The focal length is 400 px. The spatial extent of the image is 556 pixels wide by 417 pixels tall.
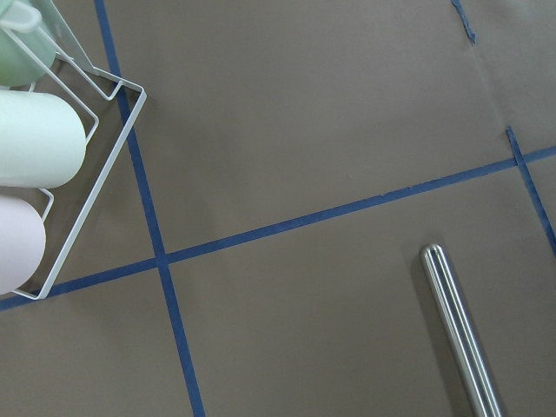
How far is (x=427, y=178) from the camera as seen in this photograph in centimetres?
43.5

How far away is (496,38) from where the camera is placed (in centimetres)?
47.7

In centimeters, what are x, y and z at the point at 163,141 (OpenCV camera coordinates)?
(-11.7, -7.1, 41.4)

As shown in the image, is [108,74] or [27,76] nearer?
[27,76]

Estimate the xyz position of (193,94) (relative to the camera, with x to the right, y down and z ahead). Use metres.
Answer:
(-0.090, -0.123, 0.427)

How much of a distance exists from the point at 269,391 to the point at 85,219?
241mm

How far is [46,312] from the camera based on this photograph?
0.373 metres

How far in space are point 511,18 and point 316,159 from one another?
11.98 inches

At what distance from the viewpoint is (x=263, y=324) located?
39.1cm

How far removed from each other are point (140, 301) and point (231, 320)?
0.088 m

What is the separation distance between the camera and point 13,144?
0.856 feet

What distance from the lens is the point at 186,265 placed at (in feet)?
1.293

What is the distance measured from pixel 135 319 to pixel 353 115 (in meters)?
0.305

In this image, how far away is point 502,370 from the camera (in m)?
0.404

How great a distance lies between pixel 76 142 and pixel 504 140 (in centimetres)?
43.2

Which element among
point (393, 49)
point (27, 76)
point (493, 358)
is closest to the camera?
point (27, 76)

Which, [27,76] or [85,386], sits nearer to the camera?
[27,76]

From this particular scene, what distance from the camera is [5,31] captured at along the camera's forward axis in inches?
10.52

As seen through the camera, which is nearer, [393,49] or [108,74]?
[108,74]

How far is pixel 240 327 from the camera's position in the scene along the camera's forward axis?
0.388 meters

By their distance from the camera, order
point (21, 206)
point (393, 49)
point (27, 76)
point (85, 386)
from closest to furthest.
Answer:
point (21, 206) → point (27, 76) → point (85, 386) → point (393, 49)

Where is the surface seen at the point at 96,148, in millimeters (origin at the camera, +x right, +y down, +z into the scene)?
(-182, -63, 405)

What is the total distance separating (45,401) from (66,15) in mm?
387
